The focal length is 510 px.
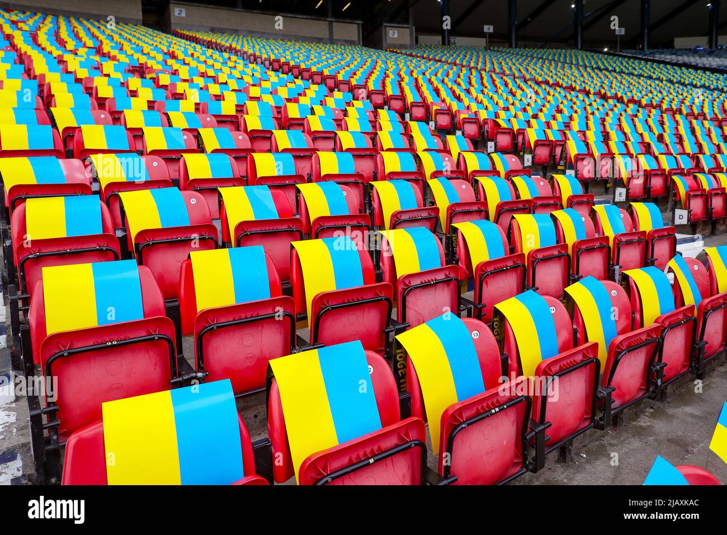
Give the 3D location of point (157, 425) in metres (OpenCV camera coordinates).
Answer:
(-0.48, 0.37, 1.21)

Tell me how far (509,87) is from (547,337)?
954 cm

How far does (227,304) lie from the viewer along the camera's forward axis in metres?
2.03

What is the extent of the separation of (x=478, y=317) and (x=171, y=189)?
1.74m

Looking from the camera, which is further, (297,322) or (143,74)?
(143,74)

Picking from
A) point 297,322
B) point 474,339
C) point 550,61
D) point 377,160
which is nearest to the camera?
point 474,339

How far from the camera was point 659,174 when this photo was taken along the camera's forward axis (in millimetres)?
5570

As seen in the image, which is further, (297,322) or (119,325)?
(297,322)

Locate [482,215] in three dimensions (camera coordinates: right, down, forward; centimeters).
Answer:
(81, -35, 352)

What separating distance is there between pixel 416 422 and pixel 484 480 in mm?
438

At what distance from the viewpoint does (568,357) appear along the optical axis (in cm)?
189

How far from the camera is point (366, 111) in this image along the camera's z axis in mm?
6230

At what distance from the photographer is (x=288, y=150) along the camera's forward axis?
4188 millimetres

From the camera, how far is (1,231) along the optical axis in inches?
101

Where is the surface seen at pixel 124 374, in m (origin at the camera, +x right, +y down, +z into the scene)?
(-0.74, 0.33, 1.58)

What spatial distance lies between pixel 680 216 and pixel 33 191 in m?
5.19

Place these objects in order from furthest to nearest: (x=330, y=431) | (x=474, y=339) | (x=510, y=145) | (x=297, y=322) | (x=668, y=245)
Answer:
(x=510, y=145) → (x=668, y=245) → (x=297, y=322) → (x=474, y=339) → (x=330, y=431)

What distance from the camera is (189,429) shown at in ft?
4.04

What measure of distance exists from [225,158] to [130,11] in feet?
53.1

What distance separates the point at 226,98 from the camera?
5.88 meters

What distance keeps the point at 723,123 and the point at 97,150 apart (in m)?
9.58

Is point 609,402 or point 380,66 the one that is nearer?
point 609,402

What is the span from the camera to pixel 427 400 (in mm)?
1673
